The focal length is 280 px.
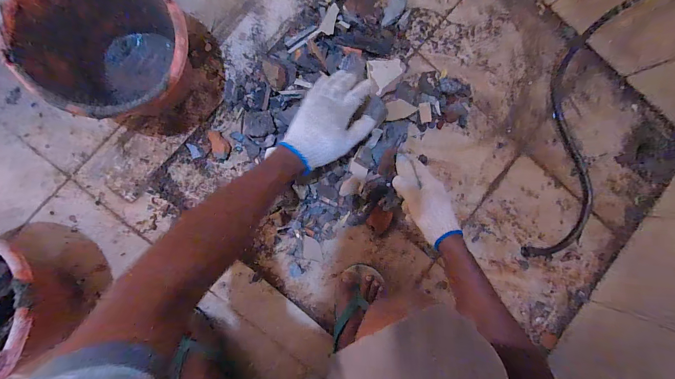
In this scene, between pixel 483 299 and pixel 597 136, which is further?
pixel 597 136

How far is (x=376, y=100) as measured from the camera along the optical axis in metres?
0.540

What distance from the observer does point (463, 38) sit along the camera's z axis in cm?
63.6

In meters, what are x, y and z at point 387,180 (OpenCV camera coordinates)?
(0.103, -0.019, 0.582)

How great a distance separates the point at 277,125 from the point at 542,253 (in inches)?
25.56

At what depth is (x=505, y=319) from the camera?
405 mm

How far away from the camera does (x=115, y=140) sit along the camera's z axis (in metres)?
0.550

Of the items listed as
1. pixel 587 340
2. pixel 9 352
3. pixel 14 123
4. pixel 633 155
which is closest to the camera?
pixel 9 352

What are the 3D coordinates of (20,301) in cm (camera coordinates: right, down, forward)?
(-42.1, 14.9, 37.7)

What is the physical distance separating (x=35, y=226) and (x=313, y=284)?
0.528 m

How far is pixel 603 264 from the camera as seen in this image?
64.8 centimetres

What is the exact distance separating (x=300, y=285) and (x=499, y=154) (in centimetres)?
52.4

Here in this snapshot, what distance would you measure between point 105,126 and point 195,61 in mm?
212

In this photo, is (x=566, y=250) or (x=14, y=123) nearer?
(x=14, y=123)

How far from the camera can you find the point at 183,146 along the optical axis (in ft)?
1.857

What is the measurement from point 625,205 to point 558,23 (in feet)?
1.469

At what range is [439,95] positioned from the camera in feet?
2.047

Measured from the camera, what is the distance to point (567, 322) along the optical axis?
63.9cm

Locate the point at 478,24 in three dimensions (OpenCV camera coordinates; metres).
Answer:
(0.316, -0.369, 0.635)

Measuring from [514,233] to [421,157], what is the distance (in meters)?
0.278

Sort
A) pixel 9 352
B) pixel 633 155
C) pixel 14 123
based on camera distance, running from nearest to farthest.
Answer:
pixel 9 352
pixel 14 123
pixel 633 155

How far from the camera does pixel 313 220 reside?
1.922ft

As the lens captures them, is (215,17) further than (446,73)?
No
